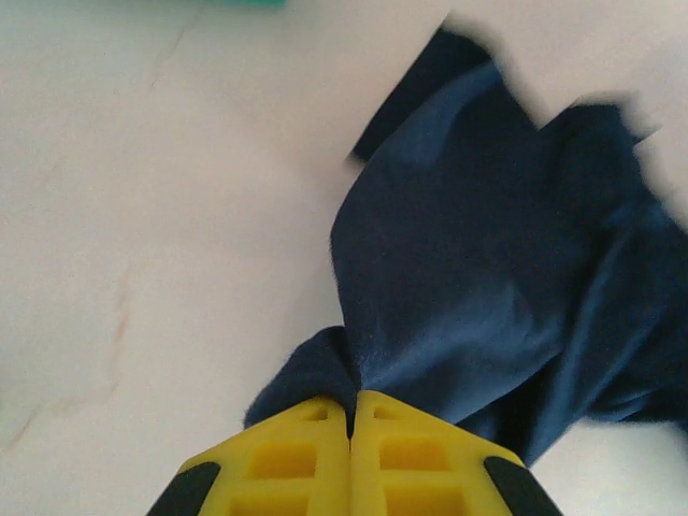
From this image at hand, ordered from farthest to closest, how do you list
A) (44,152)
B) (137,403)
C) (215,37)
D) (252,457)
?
(215,37) → (44,152) → (137,403) → (252,457)

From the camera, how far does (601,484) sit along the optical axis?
334mm

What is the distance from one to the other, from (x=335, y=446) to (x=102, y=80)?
0.38 metres

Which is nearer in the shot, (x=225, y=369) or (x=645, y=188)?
(x=225, y=369)

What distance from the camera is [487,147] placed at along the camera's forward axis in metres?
0.39

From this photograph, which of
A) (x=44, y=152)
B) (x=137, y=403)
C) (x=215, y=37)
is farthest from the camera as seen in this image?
(x=215, y=37)

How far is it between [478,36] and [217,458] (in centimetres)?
46.7

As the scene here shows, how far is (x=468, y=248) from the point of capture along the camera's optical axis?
34.4 cm

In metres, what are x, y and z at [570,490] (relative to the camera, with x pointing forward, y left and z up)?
(0.328, -0.177, -0.183)

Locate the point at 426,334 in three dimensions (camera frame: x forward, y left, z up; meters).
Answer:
(0.293, -0.057, -0.054)

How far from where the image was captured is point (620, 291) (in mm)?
354

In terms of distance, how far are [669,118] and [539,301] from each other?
0.933ft

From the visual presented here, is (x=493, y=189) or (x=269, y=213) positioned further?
(x=493, y=189)

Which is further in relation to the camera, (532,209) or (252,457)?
(532,209)

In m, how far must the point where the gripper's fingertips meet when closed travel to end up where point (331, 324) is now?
0.23

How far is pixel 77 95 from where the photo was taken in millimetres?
334

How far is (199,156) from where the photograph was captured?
340mm

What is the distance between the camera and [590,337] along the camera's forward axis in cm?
33.9

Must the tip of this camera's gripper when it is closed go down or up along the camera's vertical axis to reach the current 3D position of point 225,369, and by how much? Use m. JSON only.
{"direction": "down", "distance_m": 0.046}

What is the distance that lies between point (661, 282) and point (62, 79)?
1.709ft

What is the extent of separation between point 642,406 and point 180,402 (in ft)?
1.16

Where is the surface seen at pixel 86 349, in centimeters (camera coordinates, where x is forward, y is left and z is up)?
(29.1, 17.9, -6.4)

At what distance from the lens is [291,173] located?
351 millimetres

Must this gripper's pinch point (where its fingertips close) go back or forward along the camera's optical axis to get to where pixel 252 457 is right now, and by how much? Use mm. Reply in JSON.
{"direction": "back", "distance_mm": 28}

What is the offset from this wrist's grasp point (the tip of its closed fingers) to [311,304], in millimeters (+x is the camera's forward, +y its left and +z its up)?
(234, 27, -2)

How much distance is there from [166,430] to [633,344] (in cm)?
36.0

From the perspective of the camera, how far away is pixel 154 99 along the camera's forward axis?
0.34m
